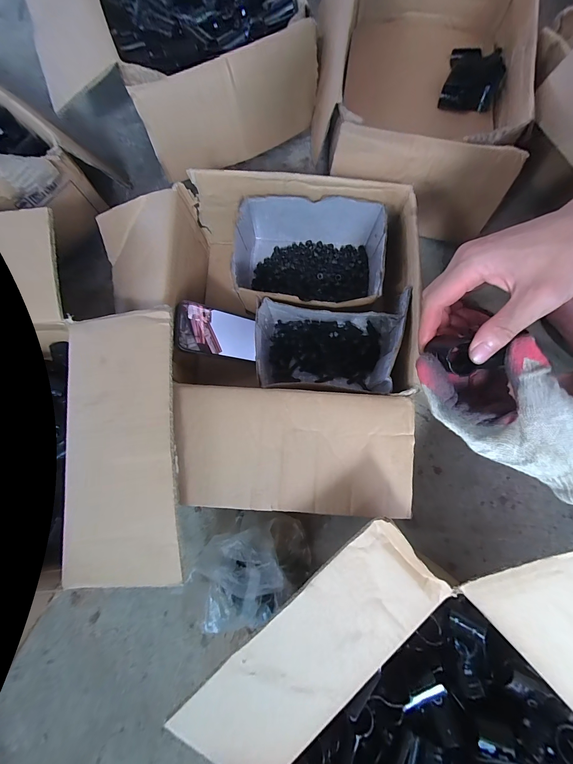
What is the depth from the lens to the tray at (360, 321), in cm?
43.5
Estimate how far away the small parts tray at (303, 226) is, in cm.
46.1
